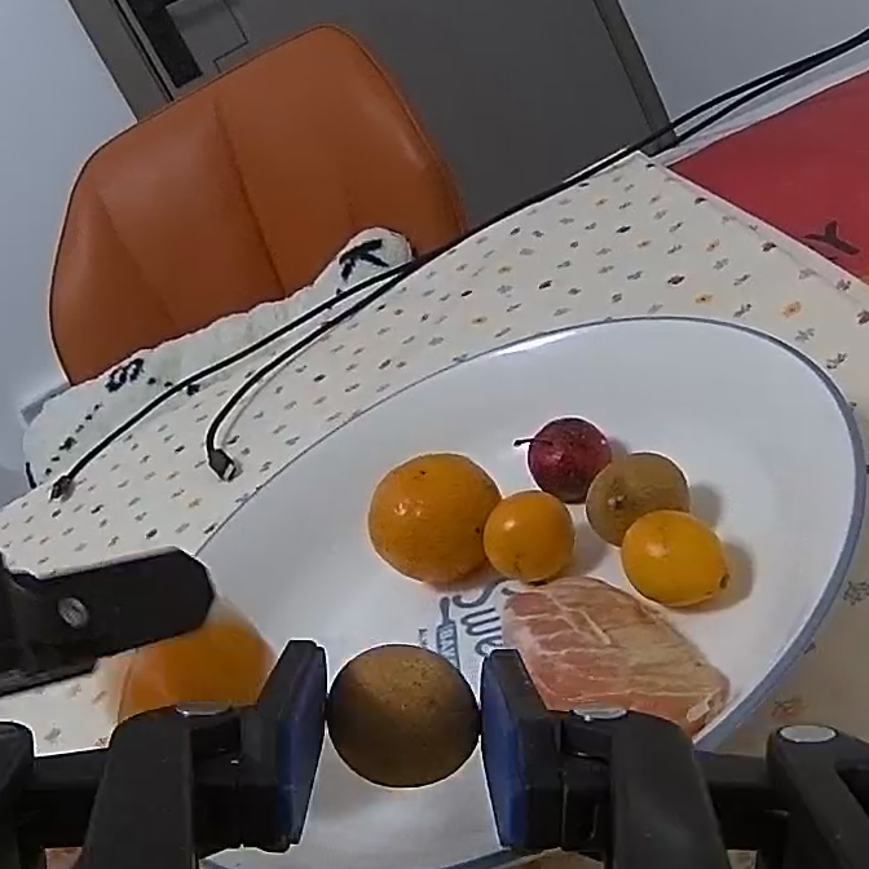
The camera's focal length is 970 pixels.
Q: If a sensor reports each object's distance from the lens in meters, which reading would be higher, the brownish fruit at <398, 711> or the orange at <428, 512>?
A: the orange
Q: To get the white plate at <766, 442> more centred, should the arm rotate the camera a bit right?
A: yes
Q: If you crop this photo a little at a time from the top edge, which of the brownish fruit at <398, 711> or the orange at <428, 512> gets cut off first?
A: the orange
